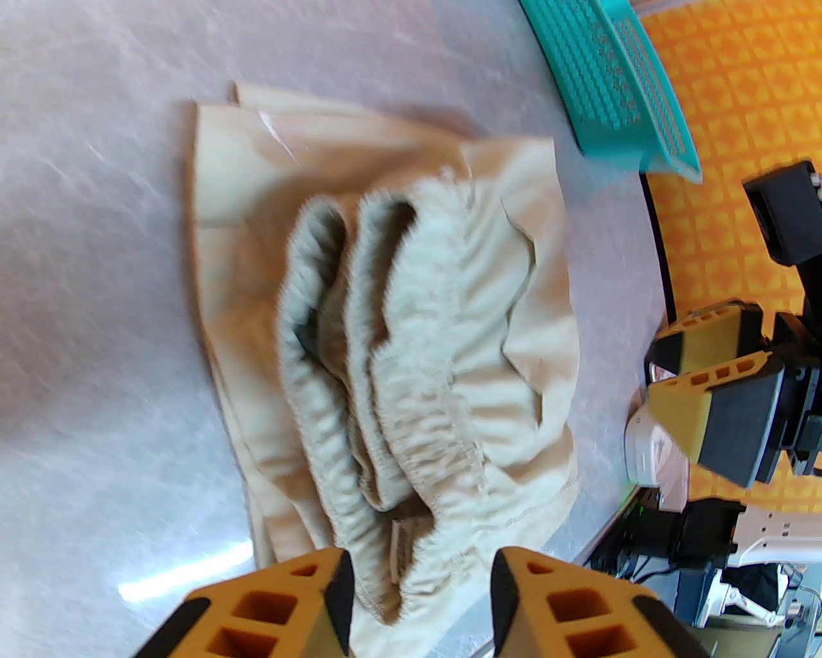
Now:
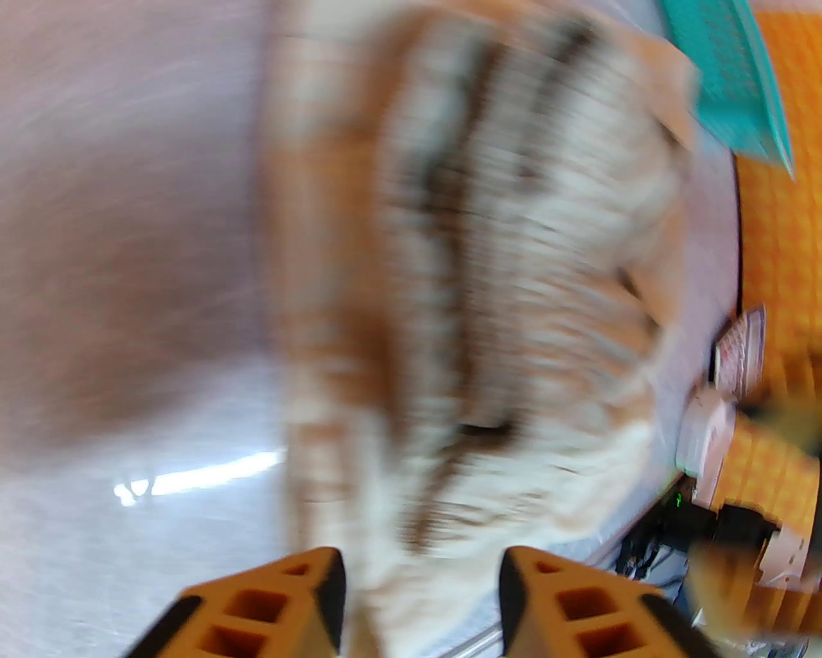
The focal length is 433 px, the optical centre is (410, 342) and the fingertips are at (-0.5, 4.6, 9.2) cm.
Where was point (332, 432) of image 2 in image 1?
[287, 521]
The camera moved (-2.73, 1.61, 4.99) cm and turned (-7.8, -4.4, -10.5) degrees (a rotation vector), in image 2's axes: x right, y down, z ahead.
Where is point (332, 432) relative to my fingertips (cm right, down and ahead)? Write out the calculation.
In image 1: (287, 521)
Lens distortion: too large to triangulate
Estimated depth: about 14.1 cm
Right of the camera = (x - centre x) * depth / focal length = (332 - 410) * 14.1 / 433 = -2.5 cm
Down from the camera = (y - centre y) * depth / focal length = (432 - 342) * 14.1 / 433 = 2.9 cm
Offset = (right, down, depth) - fingertips = (-2.5, 2.9, 14.1) - (-0.5, 4.6, 9.2) = (-2.0, -1.7, 4.9) cm
Would the fingertips close on that exact spot? no
